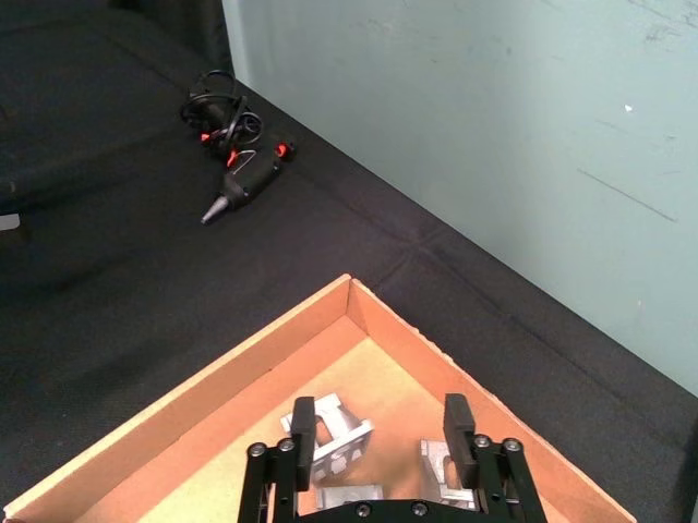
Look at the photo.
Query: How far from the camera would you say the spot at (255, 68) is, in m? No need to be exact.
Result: approximately 0.94 meters
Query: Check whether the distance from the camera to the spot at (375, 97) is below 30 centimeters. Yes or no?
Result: no
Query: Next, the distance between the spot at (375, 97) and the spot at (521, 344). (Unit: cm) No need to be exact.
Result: approximately 55 centimeters
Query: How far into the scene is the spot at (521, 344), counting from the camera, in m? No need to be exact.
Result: approximately 0.31 meters
